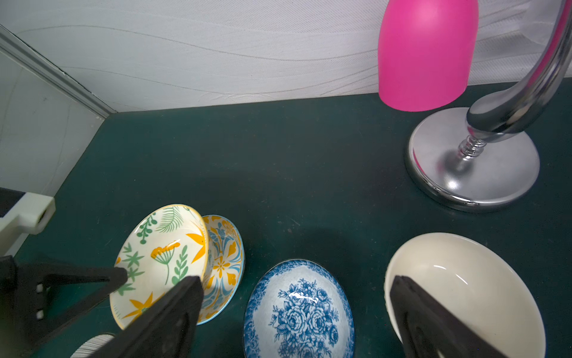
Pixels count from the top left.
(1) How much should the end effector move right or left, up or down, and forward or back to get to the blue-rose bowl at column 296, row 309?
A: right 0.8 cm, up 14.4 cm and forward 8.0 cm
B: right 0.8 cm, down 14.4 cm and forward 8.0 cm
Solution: B
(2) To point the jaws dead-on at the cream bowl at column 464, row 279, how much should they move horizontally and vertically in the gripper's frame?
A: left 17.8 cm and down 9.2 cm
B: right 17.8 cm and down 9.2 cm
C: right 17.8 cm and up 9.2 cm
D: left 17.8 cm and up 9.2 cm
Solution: B
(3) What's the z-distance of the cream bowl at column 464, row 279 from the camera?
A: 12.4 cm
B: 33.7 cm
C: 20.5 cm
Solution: C
